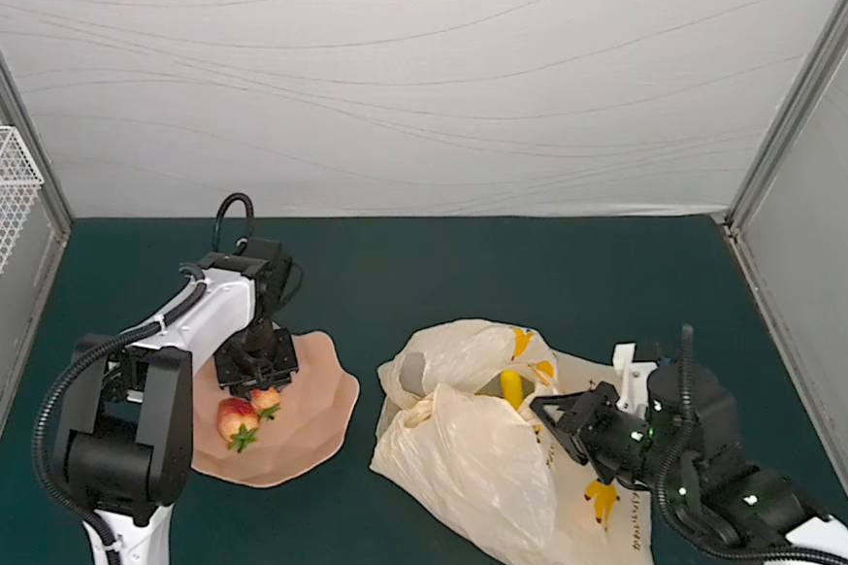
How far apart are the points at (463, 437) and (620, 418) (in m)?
0.164
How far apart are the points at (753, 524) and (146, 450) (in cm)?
48.1
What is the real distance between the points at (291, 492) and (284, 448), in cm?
9.5
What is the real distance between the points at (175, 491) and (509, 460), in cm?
37.2
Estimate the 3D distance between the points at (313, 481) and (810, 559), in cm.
53.5
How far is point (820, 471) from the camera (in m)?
0.956
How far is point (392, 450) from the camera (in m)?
0.833
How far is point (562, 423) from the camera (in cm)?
70.0
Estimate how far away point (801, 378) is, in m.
1.100
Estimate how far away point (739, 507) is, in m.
0.579
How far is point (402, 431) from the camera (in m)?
0.825
